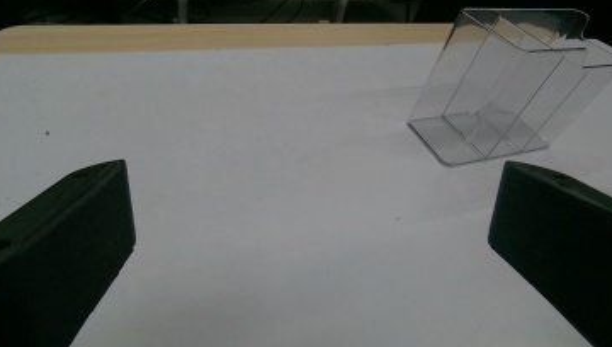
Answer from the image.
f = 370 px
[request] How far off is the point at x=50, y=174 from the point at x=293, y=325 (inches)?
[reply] 6.7 inches.
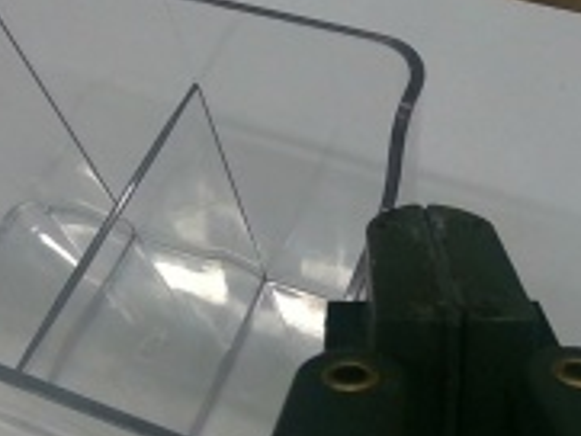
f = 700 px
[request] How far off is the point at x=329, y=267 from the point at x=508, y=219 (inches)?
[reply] 2.2 inches.
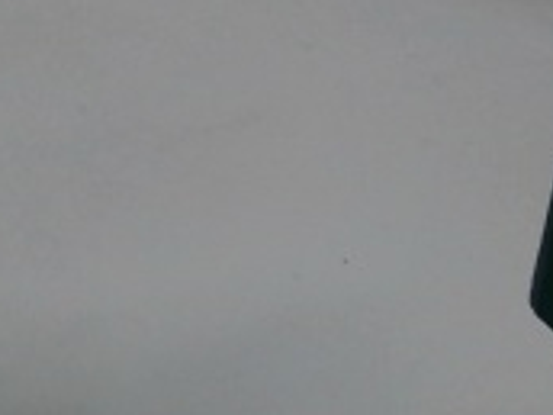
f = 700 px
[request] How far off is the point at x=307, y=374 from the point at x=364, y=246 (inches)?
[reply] 2.4 inches.
